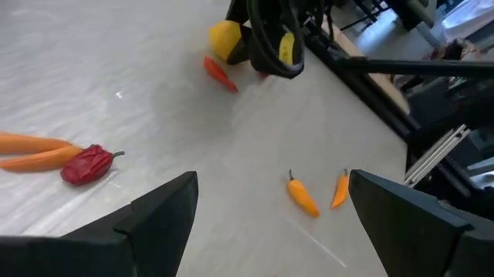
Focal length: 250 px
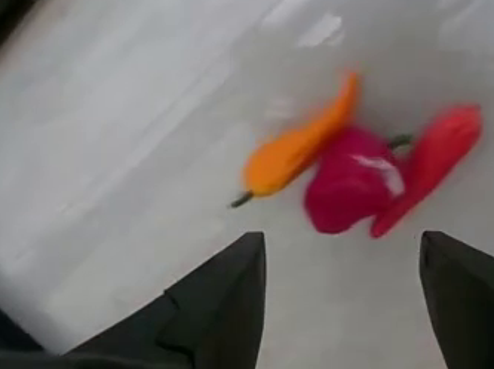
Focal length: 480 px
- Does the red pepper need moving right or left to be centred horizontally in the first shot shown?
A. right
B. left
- A. right
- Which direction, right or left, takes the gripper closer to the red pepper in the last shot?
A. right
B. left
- A. right
